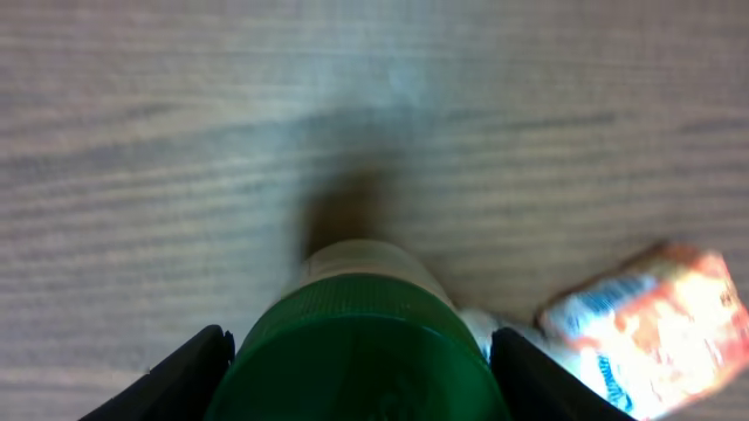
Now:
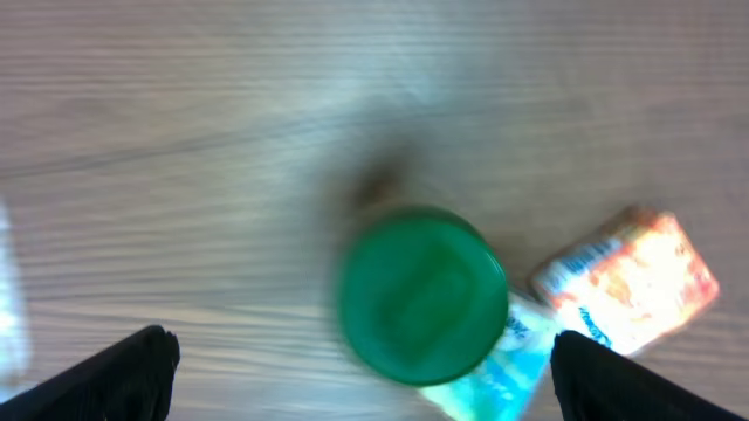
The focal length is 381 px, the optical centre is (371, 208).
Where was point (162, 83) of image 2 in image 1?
[70, 71]
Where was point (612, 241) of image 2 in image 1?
[645, 279]
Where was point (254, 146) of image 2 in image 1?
[198, 157]
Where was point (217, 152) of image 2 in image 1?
[147, 164]
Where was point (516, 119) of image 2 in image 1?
[530, 127]
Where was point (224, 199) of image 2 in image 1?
[157, 226]
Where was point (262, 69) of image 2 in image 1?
[209, 57]
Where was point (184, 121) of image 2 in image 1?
[102, 122]
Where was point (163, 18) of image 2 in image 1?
out of view
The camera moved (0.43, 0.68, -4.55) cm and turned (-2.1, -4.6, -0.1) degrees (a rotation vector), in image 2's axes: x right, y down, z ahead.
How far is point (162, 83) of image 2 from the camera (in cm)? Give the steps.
In image 1: (70, 71)
Lens distortion: small
With the camera's turn undone = (70, 71) rotated by (2.1, 4.6, 0.1) degrees = (113, 63)
Shift in x = 113 - 162 = -49 px
Pixels from centre = 113 - 371 = -258 px
Depth = (focal length · move right - pixels from centre · move ahead) / shift = (381 · 0.43 - (-258) · (-4.55)) / (-49) = (163.83 - 1173.9) / (-49) = -1010.07 / (-49) = 20.6 cm
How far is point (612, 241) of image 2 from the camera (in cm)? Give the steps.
In image 1: (645, 279)
Lens distortion: small
With the camera's turn undone = (645, 279) rotated by (2.1, 4.6, 0.1) degrees = (692, 269)
Shift in x = 692 - 612 = 80 px
Pixels from centre = 692 - 371 = 321 px
Depth = (focal length · move right - pixels from centre · move ahead) / shift = (381 · 0.43 - 321 · (-4.55)) / 80 = (163.83 - (-1460.55)) / 80 = 1624.38 / 80 = 20.3 cm
